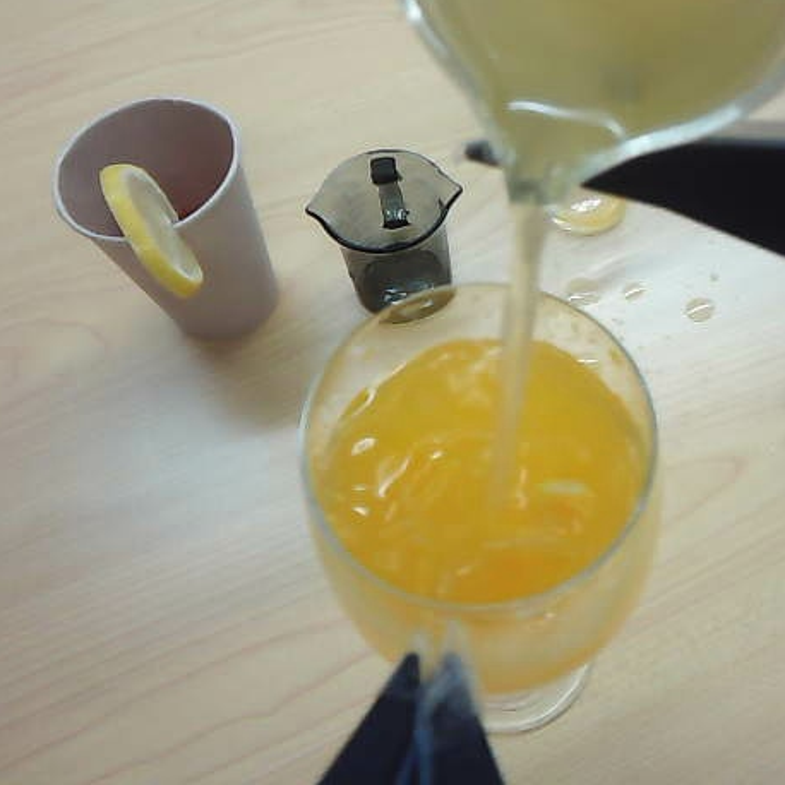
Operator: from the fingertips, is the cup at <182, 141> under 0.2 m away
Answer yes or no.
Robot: no
